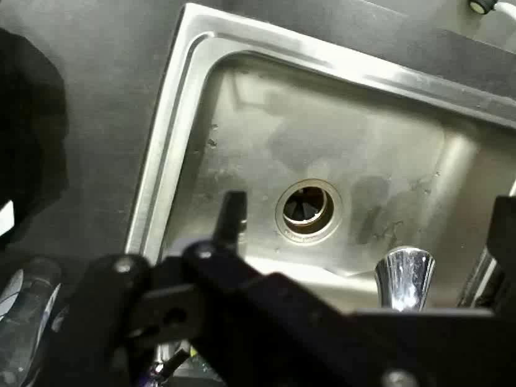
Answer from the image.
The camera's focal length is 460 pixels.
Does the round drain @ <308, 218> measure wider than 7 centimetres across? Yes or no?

yes

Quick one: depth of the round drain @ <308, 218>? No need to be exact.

about 79 centimetres

